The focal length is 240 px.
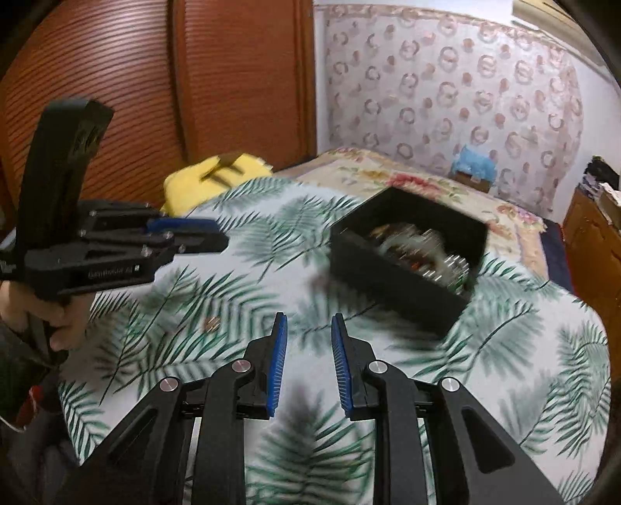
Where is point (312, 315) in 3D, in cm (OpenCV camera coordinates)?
(0.3, 4.6, 20.4)

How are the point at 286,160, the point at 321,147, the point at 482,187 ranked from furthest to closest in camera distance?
1. the point at 321,147
2. the point at 482,187
3. the point at 286,160

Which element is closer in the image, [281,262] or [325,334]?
[325,334]

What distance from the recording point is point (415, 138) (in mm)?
1697

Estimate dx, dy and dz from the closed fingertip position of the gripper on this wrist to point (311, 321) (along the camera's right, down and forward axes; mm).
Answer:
(1, 14, 70)

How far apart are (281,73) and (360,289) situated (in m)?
1.215

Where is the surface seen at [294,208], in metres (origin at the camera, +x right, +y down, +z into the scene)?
(-0.022, -0.080, 0.345)

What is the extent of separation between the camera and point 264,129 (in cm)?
101.4

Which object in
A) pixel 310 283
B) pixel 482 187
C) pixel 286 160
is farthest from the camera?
pixel 482 187

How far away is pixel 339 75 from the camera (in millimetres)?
1687

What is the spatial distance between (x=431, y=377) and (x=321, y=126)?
239.2 centimetres

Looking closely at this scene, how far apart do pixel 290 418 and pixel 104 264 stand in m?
0.146

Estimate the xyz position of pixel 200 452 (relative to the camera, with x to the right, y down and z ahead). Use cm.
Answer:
(-2.7, 4.7, 4.1)

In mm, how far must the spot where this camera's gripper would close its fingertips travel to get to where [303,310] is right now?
80

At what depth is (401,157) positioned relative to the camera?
73.73 inches

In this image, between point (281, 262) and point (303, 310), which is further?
point (281, 262)

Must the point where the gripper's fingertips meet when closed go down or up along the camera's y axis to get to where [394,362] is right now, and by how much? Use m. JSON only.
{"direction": "down", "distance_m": 0.040}

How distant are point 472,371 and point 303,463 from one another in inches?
5.77

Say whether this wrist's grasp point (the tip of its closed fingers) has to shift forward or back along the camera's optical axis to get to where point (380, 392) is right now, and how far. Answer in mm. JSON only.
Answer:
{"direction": "back", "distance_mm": 60}

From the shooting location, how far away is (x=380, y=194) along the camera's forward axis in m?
0.249

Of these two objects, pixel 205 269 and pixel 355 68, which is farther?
pixel 355 68

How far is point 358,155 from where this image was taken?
129.0cm

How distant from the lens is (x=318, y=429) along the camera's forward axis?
13.1 centimetres

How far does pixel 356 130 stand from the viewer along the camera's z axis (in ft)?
6.436

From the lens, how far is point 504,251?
677mm

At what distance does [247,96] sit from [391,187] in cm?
93.4

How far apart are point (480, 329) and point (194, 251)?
9.79 inches
